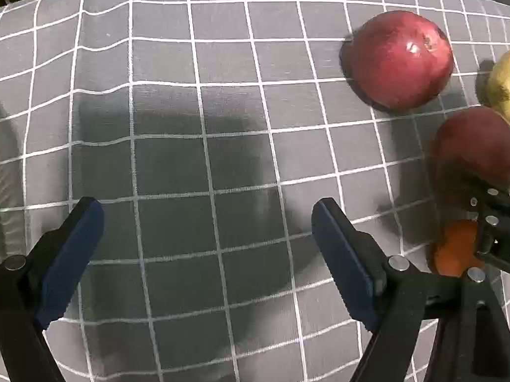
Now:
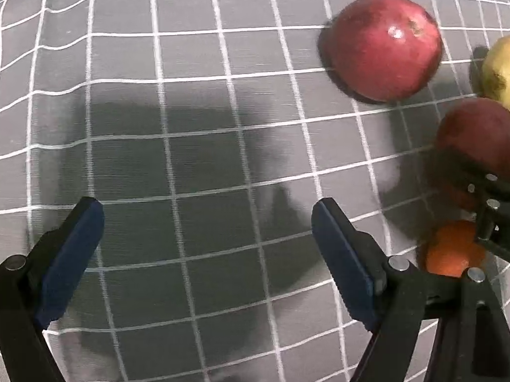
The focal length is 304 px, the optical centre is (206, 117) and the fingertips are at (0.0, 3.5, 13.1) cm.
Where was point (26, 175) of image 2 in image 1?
[67, 171]
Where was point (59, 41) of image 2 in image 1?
[97, 43]
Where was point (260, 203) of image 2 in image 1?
[285, 201]
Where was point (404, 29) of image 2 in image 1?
[419, 45]
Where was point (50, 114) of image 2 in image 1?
[91, 113]
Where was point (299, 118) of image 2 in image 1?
[323, 123]
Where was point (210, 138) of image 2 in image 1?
[242, 139]
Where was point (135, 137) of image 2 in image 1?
[176, 137]
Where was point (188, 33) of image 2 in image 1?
[222, 41]
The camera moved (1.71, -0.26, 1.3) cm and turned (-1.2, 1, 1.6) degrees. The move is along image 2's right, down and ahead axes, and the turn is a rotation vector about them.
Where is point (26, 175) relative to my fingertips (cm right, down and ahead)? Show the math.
Same point in image 1: (67, 171)
Lens distortion: too large to triangulate
Depth ≈ 13.9 cm
Right of the camera ≈ -9.5 cm
Down from the camera ≈ 3.1 cm
Offset = (right, down, depth) − fingertips = (-9.5, 3.1, 13.9) − (0.0, 3.5, 13.1) = (-9.5, -0.4, 0.8) cm
Would closing now pinch that exact spot? no
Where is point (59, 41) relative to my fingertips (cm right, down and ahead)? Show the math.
Same point in image 1: (97, 43)
Lens distortion: too large to triangulate
Depth ≈ 16.8 cm
Right of the camera ≈ -9.1 cm
Down from the camera ≈ -4.7 cm
Offset = (right, down, depth) − fingertips = (-9.1, -4.7, 16.8) − (0.0, 3.5, 13.1) = (-9.1, -8.2, 3.7) cm
Would closing now pinch that exact spot? no
